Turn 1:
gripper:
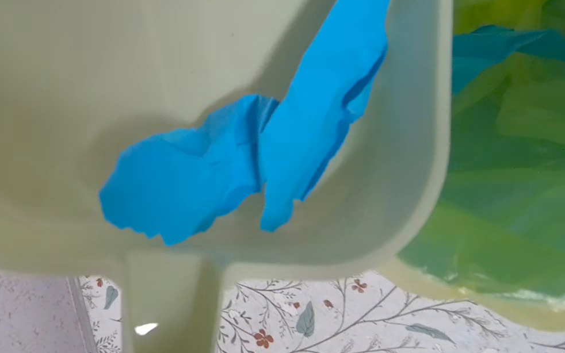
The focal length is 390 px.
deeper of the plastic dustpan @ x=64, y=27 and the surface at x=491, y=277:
the surface at x=491, y=277
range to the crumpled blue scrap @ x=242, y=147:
0.11 meters
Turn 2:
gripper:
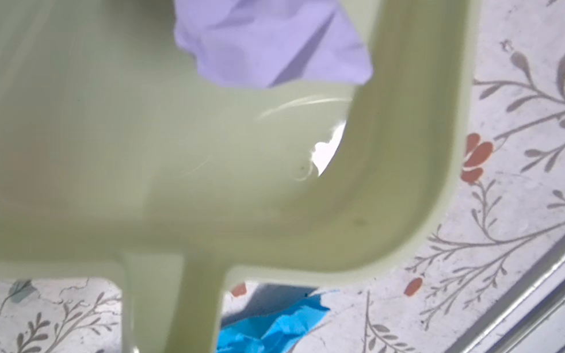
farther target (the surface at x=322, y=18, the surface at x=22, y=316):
the surface at x=22, y=316
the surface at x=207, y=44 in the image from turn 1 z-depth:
0.11 meters
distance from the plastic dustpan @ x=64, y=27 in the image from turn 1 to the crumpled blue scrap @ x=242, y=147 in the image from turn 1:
0.06 meters
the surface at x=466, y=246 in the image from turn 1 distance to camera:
0.14 meters
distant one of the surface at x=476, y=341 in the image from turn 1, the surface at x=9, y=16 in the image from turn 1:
the surface at x=476, y=341 in the image from turn 1
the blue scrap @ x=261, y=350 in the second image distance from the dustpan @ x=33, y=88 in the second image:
0.12 meters
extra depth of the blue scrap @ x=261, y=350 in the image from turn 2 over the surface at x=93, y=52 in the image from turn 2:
0.06 meters
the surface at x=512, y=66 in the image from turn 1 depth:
0.34 meters
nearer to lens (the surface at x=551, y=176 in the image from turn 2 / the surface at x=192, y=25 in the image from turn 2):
the surface at x=192, y=25 in the image from turn 2
